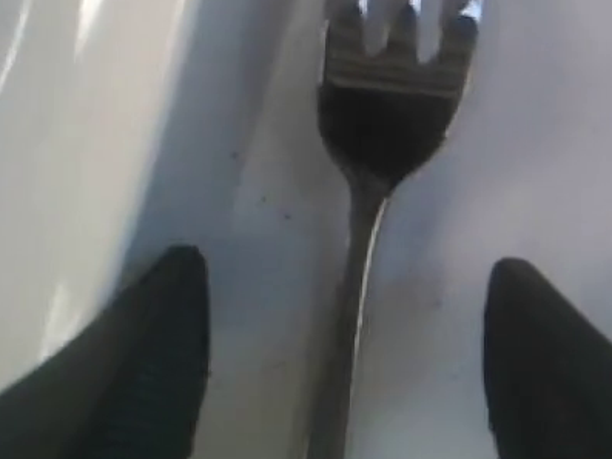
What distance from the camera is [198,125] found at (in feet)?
0.44

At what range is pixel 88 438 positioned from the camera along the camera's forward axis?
79 millimetres

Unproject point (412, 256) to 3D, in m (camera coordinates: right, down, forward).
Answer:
(0.020, 0.005, 0.145)

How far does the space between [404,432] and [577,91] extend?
0.244 ft

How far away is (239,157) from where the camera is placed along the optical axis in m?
0.14

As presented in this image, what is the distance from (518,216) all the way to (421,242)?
1.9 cm

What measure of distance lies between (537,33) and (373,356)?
0.225ft

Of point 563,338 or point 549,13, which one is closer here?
point 563,338

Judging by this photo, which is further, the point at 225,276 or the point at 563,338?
the point at 225,276

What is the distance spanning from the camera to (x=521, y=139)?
140 millimetres

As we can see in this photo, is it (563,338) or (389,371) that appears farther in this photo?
(389,371)

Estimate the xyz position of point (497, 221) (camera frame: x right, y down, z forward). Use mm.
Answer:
(37, -2, 144)

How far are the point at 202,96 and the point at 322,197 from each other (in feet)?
0.09

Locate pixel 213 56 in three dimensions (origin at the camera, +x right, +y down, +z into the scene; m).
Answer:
(-0.016, -0.030, 0.131)

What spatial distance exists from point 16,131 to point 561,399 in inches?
3.65

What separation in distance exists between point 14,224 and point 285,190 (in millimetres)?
46

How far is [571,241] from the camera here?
5.76 inches

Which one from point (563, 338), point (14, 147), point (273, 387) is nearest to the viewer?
point (563, 338)

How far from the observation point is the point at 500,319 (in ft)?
0.38

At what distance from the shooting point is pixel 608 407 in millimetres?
82

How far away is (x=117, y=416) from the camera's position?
0.09 metres

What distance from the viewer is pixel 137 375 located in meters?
0.09

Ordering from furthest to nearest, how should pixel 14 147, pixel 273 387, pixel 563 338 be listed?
pixel 273 387 → pixel 14 147 → pixel 563 338
